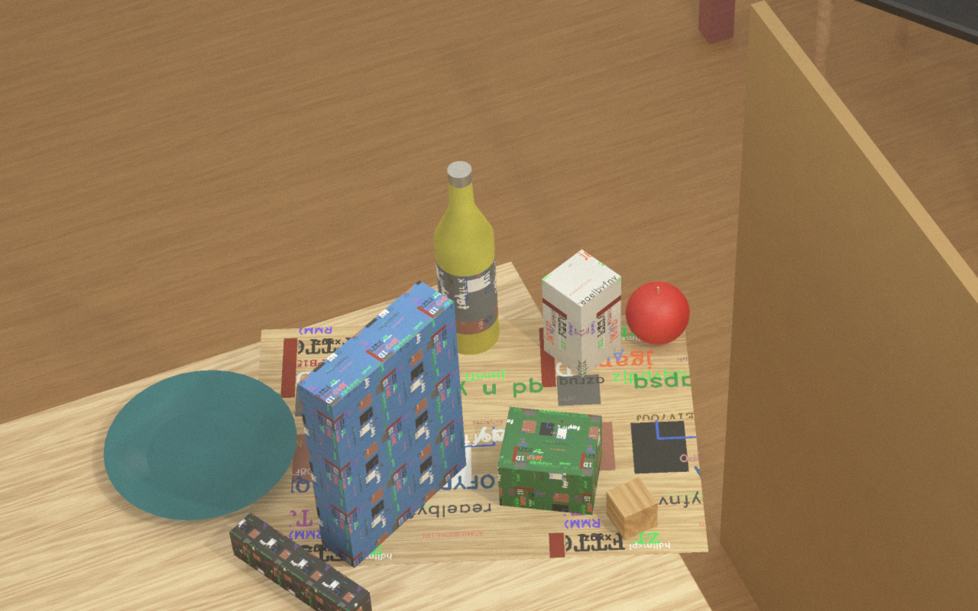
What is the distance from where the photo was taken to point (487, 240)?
9.400 ft

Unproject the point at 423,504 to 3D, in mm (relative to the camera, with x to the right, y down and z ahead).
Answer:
(-81, 247, 2827)

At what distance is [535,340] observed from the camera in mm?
3006

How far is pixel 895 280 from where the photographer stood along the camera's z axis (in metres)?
2.787

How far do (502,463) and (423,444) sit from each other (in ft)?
0.327

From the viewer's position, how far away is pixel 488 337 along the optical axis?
2.983 metres

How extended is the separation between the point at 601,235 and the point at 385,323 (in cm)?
172.0

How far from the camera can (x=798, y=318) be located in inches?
123.76

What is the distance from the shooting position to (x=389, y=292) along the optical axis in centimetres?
422.6

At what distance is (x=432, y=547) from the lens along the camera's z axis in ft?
9.131

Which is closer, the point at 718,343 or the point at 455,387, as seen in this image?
the point at 455,387

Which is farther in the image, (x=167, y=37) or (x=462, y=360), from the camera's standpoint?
(x=167, y=37)

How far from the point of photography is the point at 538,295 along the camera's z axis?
4.208 metres

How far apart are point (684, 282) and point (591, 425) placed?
1.443m

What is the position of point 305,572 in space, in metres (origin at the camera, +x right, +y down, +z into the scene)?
(-0.218, 0.317, 2.707)

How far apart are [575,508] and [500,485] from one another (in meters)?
0.098

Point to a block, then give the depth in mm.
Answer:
[632, 509], 2754 mm

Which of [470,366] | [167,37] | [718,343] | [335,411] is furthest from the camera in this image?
[167,37]
